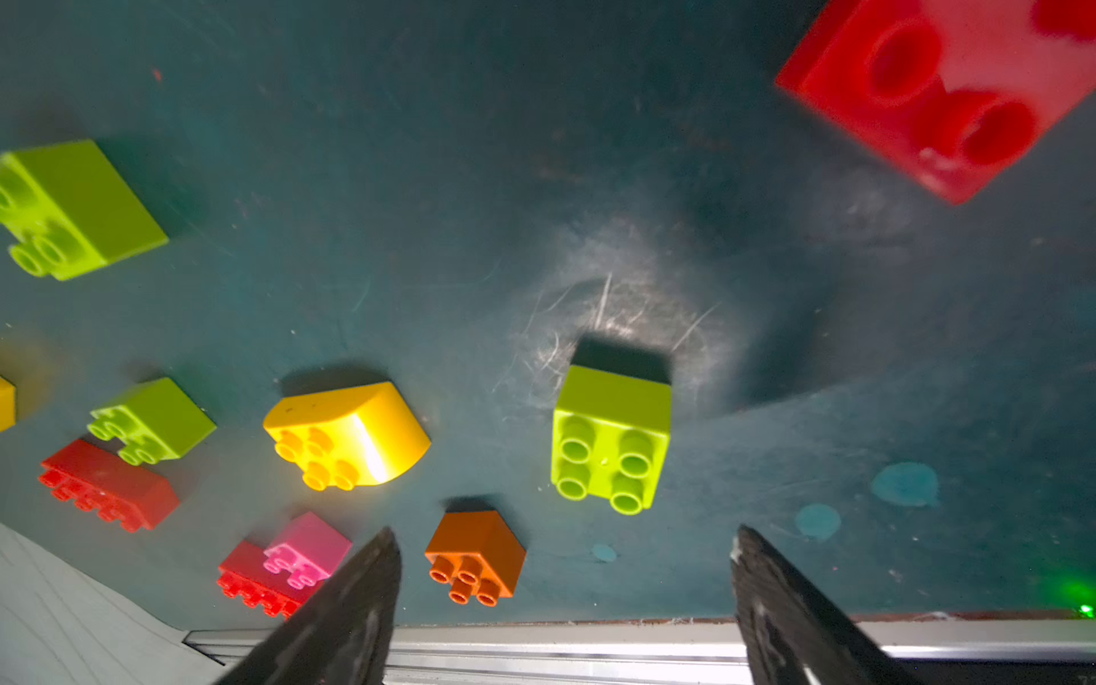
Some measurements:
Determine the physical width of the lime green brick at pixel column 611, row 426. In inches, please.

1.2 inches

